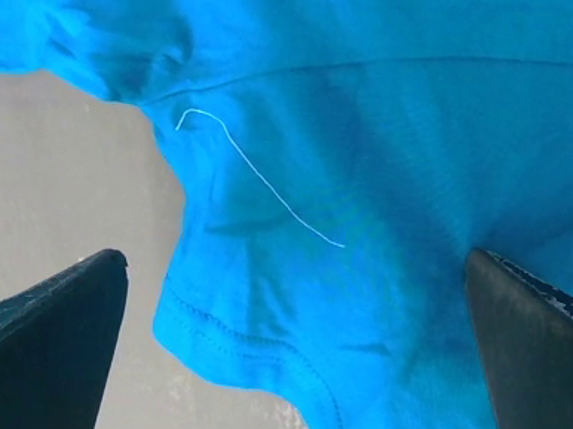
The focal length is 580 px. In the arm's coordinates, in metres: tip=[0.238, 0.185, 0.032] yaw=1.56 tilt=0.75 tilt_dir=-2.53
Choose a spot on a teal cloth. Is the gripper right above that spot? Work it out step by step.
Teal cloth: at (499, 37)
Going straight down, the gripper lands at: (314, 247)
Gap right in the picture: about 0.042 m
Gap up in the picture: about 0.056 m
Picture right, in the arm's axes = (cos(yaw), sin(yaw)) = (cos(1.56), sin(1.56)) = (0.011, 1.000)
Picture up, in the arm's axes = (-sin(yaw), cos(yaw)) = (-1.000, 0.011)
Move = gap right * picture right + gap up * picture up = 0.042 * (0.011, 1.000) + 0.056 * (-1.000, 0.011) = (-0.056, 0.043) m
New position = tip + move = (0.238, 0.185) + (-0.056, 0.043) = (0.182, 0.228) m
Distance to move = sqrt((-0.056)^2 + 0.043^2) = 0.071 m
Lined up (within 0.02 m)? 0.071 >= 0.02, so no
